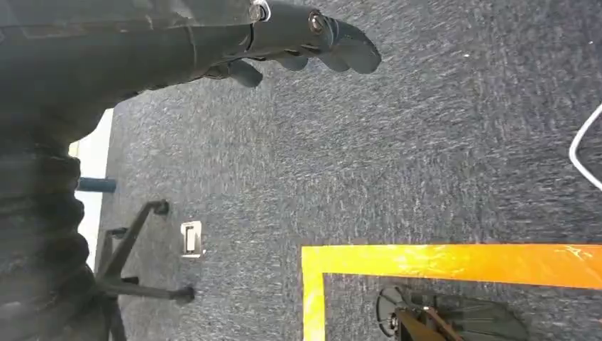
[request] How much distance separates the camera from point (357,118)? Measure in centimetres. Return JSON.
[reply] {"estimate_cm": 78}
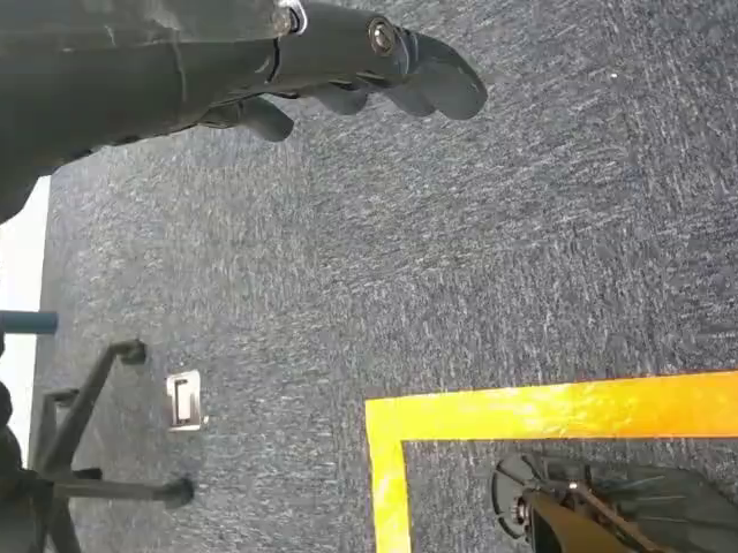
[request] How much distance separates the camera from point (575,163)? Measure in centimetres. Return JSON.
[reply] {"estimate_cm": 66}
